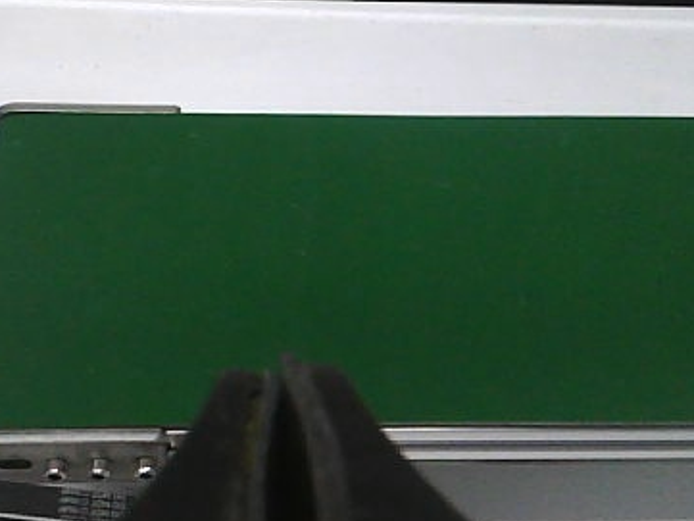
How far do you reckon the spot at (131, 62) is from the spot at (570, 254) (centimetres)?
It's about 27.4 cm.

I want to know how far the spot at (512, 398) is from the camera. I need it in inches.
It's 12.9 in away.

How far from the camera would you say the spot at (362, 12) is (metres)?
The camera is 0.568 m from the spot at (362, 12).

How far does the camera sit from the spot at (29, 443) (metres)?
0.296 m from the camera.

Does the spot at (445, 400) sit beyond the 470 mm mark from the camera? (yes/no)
No

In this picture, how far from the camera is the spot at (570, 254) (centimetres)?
It's 37.1 cm away.

